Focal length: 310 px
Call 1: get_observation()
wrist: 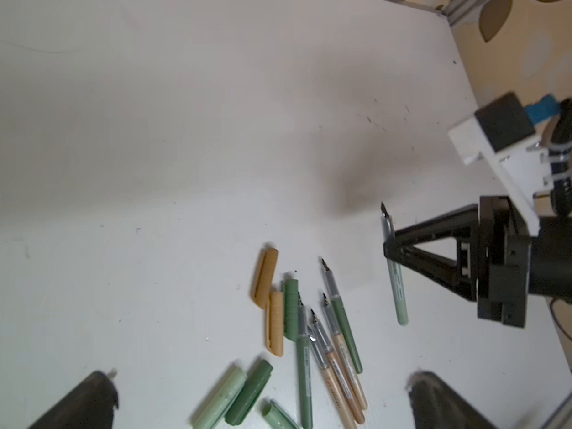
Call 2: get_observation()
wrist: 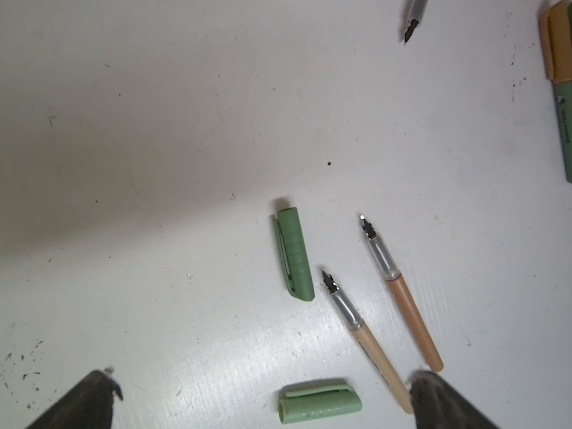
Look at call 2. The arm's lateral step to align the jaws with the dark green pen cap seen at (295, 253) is 2cm to the right.
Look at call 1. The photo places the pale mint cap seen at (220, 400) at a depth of 27cm.
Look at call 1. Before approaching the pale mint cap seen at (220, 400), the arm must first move 4cm to the left and 17cm down.
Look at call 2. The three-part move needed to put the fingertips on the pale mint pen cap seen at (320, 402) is 4cm to the right, 11cm down and 7cm forward.
